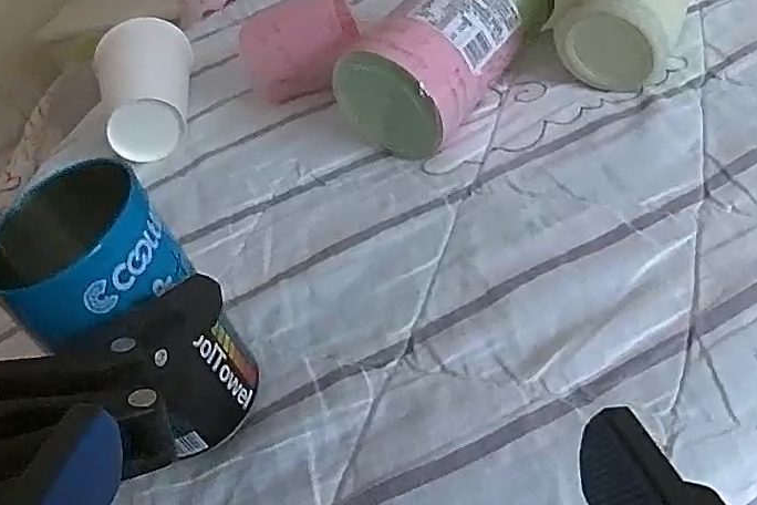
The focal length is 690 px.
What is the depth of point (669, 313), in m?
0.230
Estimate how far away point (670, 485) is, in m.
0.085
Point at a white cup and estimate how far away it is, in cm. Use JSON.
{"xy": [141, 54], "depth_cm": 42.8}
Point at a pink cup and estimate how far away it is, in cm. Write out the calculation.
Position in the image: (294, 39)
Endpoints: (243, 67), (356, 24)
Apparent size = sqrt((356 - 243)^2 + (67 - 24)^2) = 121 px
Actual size: about 7.3 cm
Distance from the camera = focal length * actual size / apparent size = 690 * 7.3 / 121 = 41.6 cm
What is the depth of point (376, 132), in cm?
35.6
